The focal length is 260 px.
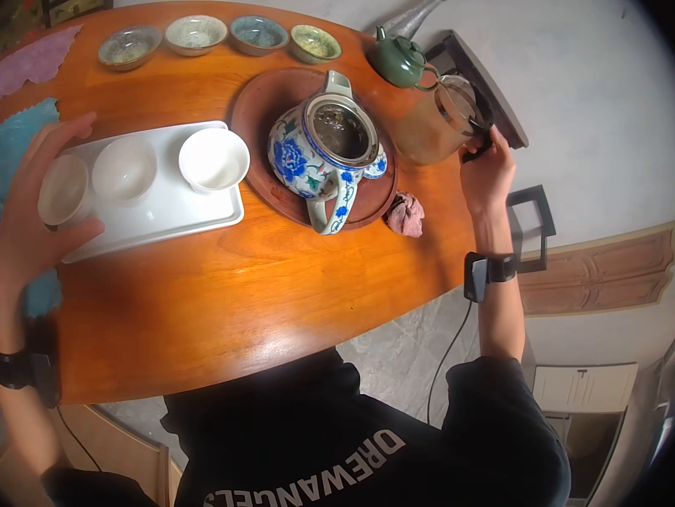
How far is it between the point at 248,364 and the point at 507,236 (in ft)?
1.206

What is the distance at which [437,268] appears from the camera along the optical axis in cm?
43.0

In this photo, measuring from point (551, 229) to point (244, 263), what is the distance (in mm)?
2112

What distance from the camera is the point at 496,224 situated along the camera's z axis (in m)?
0.305

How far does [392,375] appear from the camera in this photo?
4.263 feet

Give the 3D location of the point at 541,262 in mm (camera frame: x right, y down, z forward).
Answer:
(1418, 77, 1379)

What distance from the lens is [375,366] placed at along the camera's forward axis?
4.102ft

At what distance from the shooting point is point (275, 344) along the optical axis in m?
0.265

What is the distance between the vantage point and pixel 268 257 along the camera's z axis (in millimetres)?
276

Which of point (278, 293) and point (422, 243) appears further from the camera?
point (422, 243)

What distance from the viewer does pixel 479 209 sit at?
317 mm

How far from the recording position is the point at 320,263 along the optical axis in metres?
0.311

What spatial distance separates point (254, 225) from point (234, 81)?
0.200m

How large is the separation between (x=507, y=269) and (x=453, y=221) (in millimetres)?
190

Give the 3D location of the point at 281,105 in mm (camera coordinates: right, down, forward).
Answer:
(-68, -189, 287)

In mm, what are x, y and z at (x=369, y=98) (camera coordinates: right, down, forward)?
(59, -258, 379)

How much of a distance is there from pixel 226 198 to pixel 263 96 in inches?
5.70

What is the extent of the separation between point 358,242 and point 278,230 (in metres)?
0.113

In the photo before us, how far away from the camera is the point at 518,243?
1.661m
